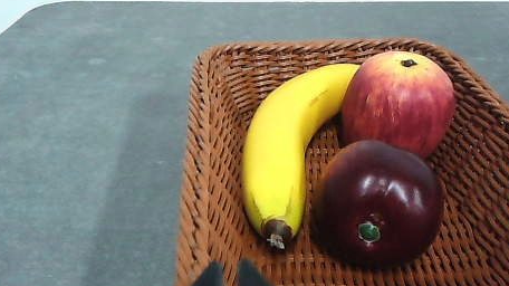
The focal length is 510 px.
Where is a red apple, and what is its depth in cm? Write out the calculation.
Location: (399, 99)
Opposite edges: (346, 92), (454, 111)
Span in pixels = √((454 − 346)² + (111 − 92)²) = 110 px
Actual span ≈ 6.7 cm
Distance from the camera = focal length × actual span / span in pixels = 510 × 6.7 / 110 = 31.1 cm
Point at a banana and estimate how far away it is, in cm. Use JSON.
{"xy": [293, 113], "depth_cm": 32.8}
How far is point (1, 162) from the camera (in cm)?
36.9
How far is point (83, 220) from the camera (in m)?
0.32
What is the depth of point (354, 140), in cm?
33.6
